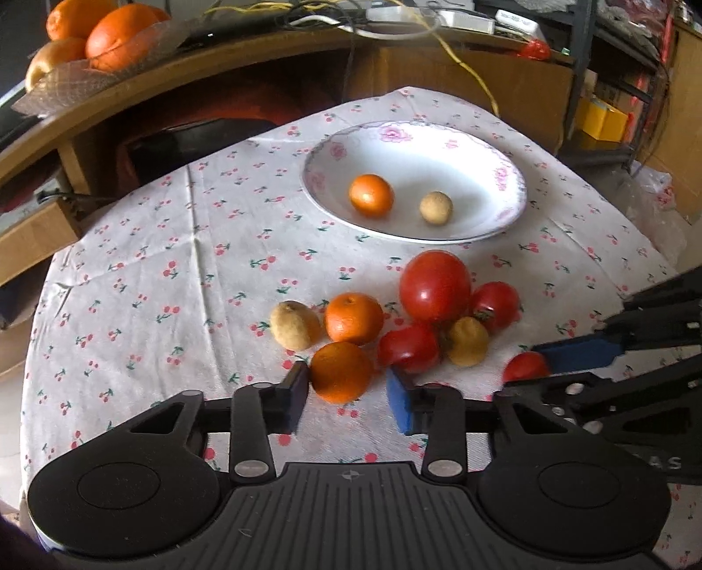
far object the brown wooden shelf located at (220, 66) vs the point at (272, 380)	brown wooden shelf located at (220, 66)
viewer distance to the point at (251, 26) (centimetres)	31.1
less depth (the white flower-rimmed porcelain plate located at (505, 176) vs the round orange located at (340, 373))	round orange
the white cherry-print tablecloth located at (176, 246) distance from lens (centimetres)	24.7
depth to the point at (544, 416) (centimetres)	7.6
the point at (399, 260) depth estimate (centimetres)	22.7
